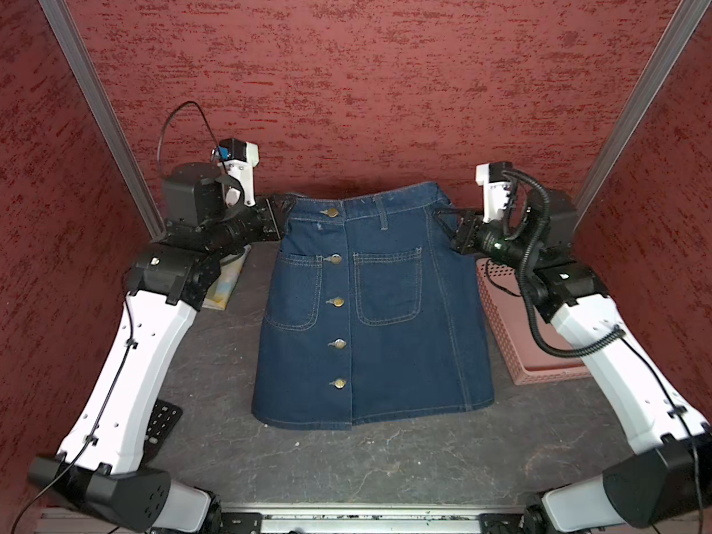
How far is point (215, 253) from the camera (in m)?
0.500
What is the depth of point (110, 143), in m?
0.985
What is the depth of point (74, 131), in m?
0.861
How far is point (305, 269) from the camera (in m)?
0.683
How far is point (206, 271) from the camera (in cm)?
47.8
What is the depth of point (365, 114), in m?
0.953
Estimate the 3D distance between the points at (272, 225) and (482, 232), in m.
0.321
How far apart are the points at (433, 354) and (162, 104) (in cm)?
81.3
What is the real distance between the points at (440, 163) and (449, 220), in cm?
41.3
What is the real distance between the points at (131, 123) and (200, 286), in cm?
72.3
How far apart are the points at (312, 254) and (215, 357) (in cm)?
45.8
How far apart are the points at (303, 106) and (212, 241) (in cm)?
55.4
